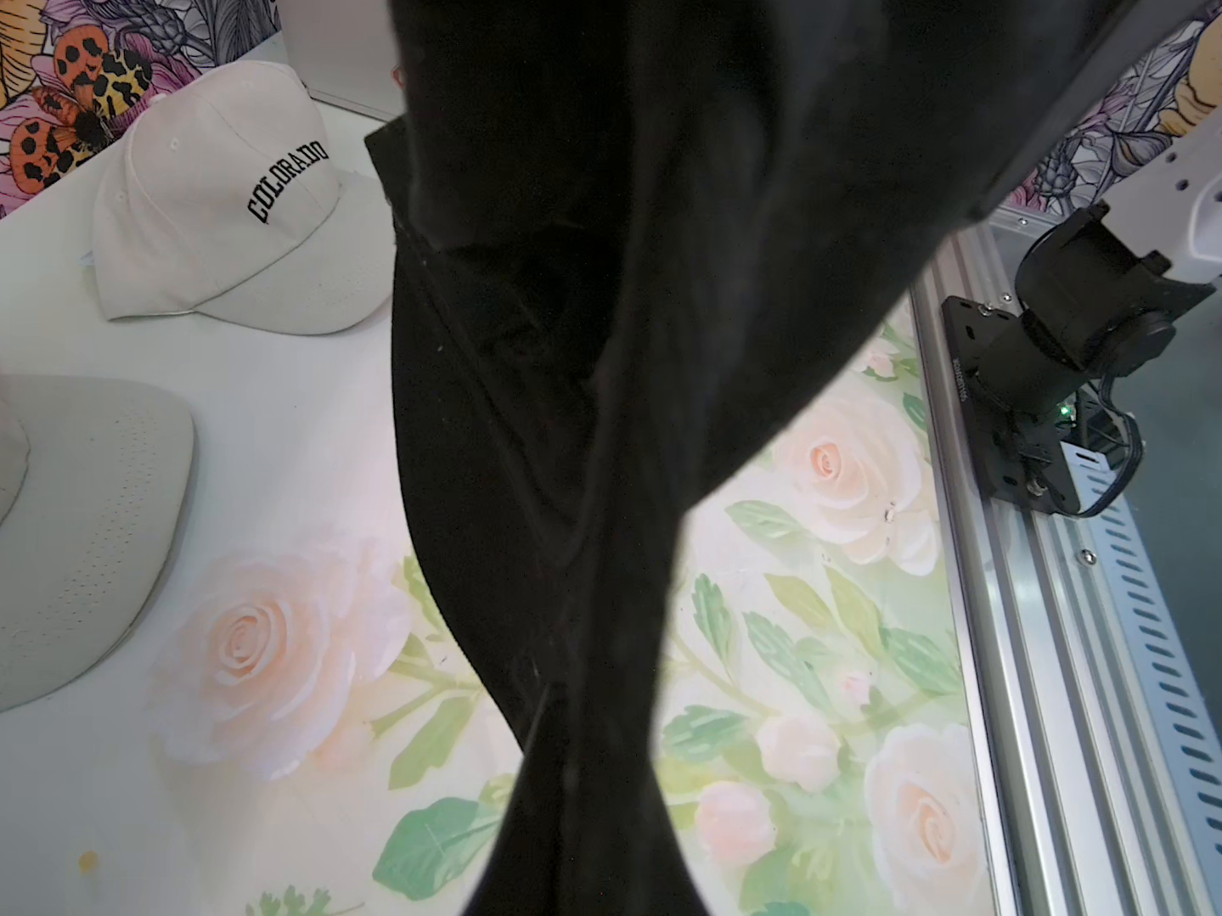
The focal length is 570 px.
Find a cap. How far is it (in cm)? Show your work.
Position in the image: (238, 231)
Edges: (236, 323), (258, 62)
Span in the image = √((258 - 236)² + (323 - 62)²) = 262 px
Actual span ≈ 18.8 cm
Depth = focal length × actual span / span in the image = 570 × 18.8 / 262 = 40.9 cm
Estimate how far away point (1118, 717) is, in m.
0.335
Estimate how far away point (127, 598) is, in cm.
28.3
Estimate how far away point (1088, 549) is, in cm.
39.6
